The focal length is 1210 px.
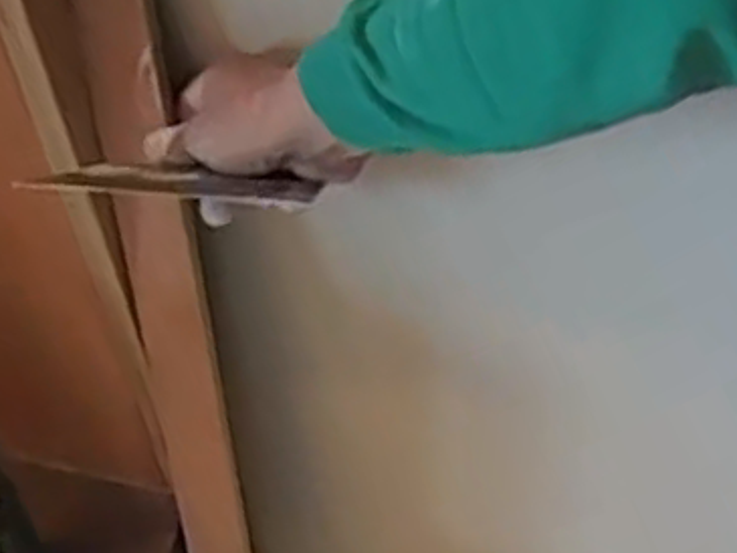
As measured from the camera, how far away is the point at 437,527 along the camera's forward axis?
99.5 cm

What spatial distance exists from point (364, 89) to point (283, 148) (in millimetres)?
91

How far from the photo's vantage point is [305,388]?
912 mm

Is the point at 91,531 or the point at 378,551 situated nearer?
the point at 91,531

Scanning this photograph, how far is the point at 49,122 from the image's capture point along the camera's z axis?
0.71m

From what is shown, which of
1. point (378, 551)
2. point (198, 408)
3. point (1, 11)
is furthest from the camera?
point (378, 551)

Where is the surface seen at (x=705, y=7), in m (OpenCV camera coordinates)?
(0.101, -0.081, 0.365)

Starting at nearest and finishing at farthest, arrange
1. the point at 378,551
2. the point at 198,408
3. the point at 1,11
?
the point at 1,11
the point at 198,408
the point at 378,551

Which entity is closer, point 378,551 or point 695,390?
point 695,390

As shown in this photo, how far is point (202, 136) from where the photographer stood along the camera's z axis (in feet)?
2.08

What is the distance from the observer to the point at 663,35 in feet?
1.26

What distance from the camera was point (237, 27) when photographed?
0.70 m

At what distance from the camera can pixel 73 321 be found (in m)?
0.90

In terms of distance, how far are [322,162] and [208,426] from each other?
1.082 ft

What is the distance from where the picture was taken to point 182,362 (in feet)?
2.74

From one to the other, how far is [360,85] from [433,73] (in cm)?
4.9

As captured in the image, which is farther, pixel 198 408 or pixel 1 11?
pixel 198 408

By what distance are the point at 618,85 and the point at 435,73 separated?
96 mm

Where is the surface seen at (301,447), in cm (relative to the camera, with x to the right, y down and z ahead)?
(-5.4, 13.9, 97.9)

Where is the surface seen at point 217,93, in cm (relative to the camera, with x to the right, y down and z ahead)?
(-7.8, -9.4, 63.6)

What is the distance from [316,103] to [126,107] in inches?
8.02

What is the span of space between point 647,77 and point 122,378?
59.0 cm

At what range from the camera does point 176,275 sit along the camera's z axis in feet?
2.54
